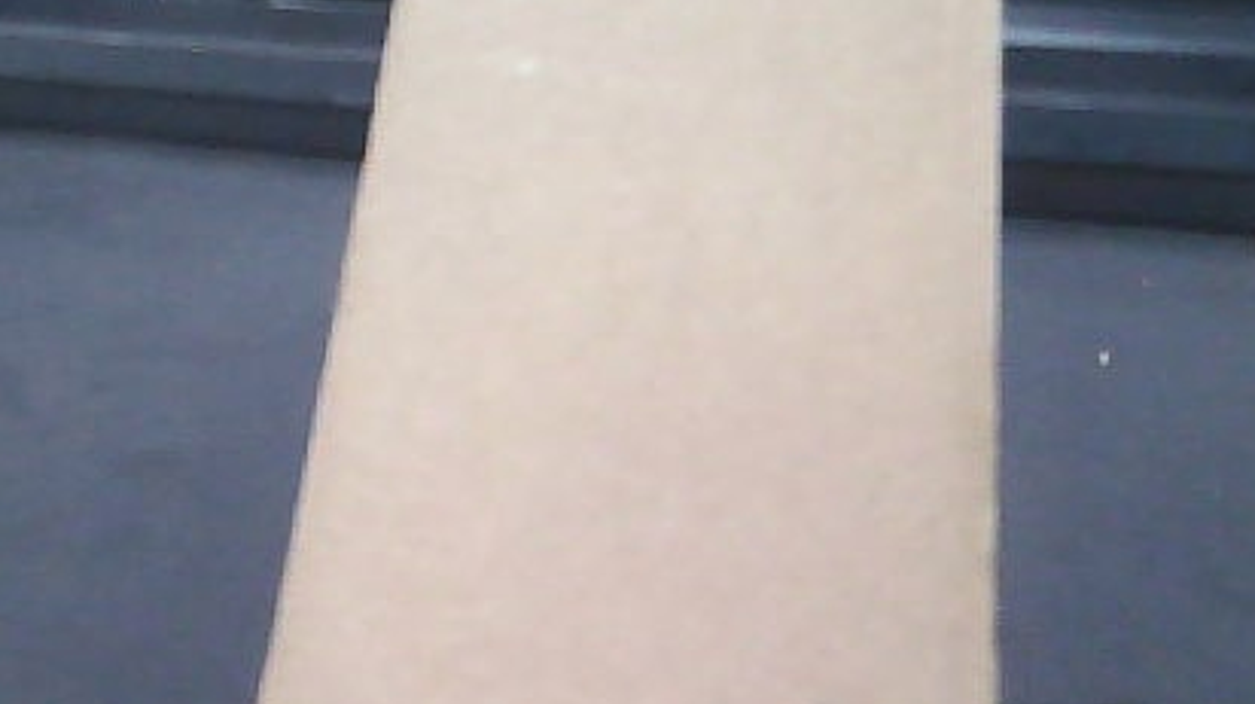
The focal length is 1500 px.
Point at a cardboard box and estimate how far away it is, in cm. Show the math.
Position in the image: (659, 425)
Endpoints: (309, 452), (994, 456)
Size in the image = √((994 - 309)² + (456 - 452)²) = 685 px
Physical size ≈ 4.2 cm
Depth = focal length · physical size / size in the image = 1500 · 4.2 / 685 = 9.2 cm
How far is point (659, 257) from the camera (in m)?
0.093
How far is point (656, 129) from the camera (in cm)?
9.5
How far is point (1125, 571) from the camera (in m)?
0.666
